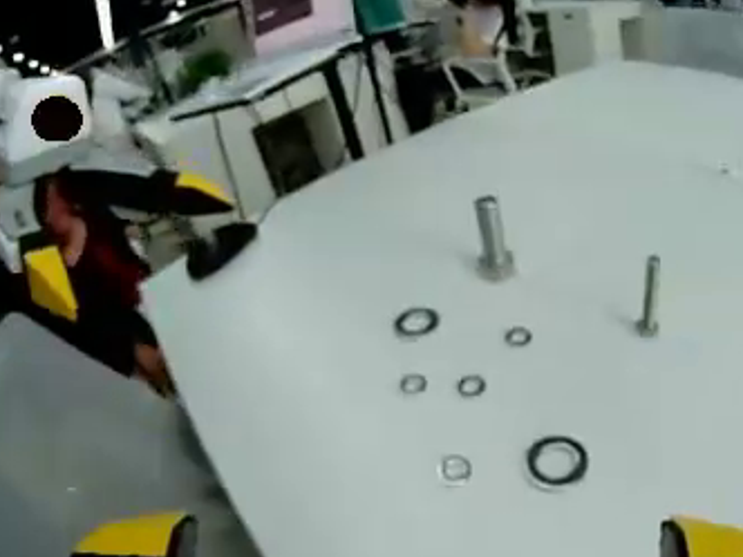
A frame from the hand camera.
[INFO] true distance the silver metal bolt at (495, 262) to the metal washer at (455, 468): 184 millimetres
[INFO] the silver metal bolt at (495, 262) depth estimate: 376 millimetres
